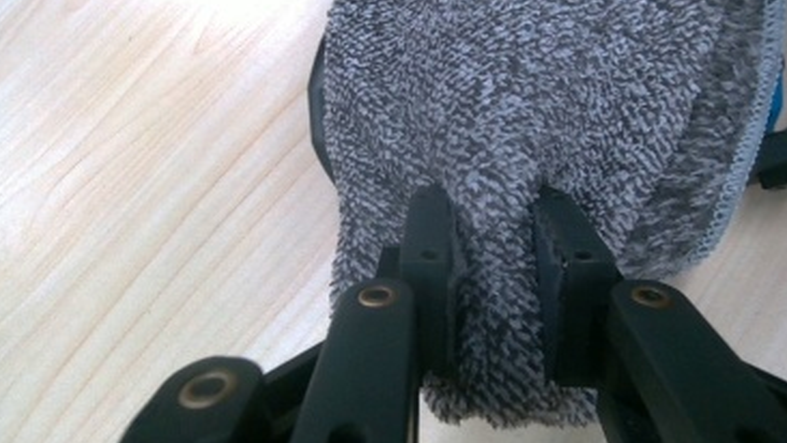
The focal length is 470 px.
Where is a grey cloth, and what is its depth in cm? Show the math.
Location: (547, 76)
Opposite edges: (334, 181), (745, 181)
Span in pixels = 745 − 334 = 411 px
Real span ≈ 10.6 cm
Depth = focal length × real span ÷ span in pixels = 470 × 10.6 ÷ 411 = 12.1 cm
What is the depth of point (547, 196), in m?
0.097
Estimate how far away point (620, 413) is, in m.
0.070
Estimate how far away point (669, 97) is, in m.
0.107
